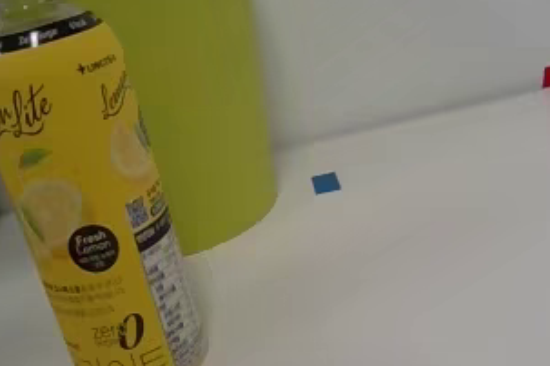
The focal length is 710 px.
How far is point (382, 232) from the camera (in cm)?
43.8
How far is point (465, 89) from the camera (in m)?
0.63
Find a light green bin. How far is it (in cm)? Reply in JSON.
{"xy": [158, 24], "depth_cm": 40.0}
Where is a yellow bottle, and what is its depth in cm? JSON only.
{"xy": [82, 185], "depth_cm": 28.3}
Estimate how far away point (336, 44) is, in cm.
60.0
